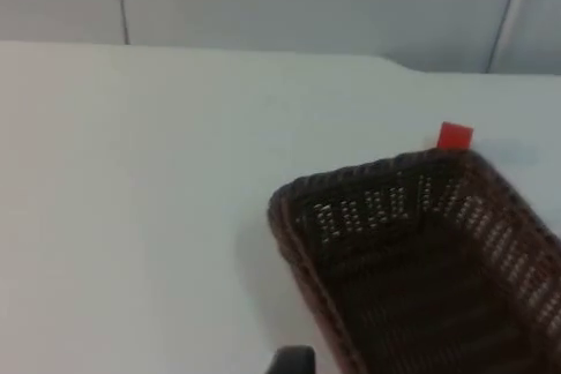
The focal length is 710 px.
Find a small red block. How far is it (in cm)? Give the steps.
Location: (456, 135)
Endpoints: (440, 134), (470, 140)
Size in the image = √((470 − 440)² + (140 − 134)²) = 31 px
Actual size ≈ 2.8 cm
Depth = focal length × actual size / size in the image = 710 × 2.8 / 31 = 64.1 cm
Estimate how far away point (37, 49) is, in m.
0.722
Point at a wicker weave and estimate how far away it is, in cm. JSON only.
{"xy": [483, 351], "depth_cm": 51.0}
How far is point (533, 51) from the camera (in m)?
0.805
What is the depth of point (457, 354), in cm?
50.5
